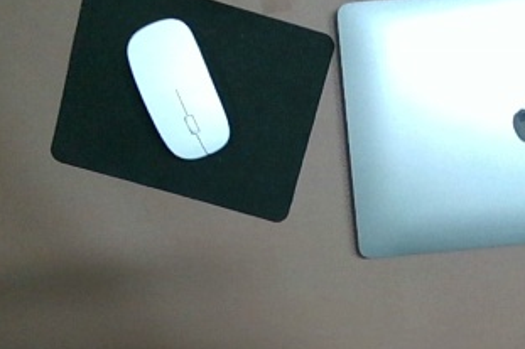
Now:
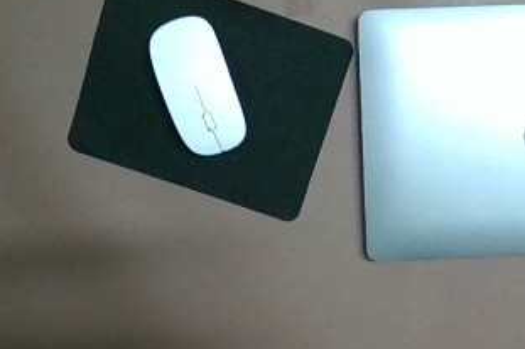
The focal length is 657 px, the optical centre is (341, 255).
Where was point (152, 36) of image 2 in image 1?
[130, 41]
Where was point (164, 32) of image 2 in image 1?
[142, 37]
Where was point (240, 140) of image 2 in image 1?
[224, 142]
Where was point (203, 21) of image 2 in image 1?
[180, 23]
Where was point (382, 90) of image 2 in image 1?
[366, 83]
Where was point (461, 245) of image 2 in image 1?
[455, 237]
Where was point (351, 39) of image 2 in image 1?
[332, 34]
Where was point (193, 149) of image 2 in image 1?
[177, 153]
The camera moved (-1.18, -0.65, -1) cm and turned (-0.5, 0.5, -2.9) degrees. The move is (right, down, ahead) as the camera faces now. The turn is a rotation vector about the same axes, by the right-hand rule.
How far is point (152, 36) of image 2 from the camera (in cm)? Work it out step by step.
Same point in image 1: (130, 41)
Lens distortion: small
Corrected for the turn = (130, 41) rotated by (0.5, -0.5, 2.9) degrees = (134, 23)
Shift in x = 134 − 152 = -18 px
Pixels from centre = 134 − 341 = -207 px
Depth = (focal length × move right − pixels from centre × move ahead) / shift = (657 × (-1.18) − (-207) × (-1)) / (-18) = (-775.26 − 207) / (-18) = -982.26 / (-18) = 54.6 cm
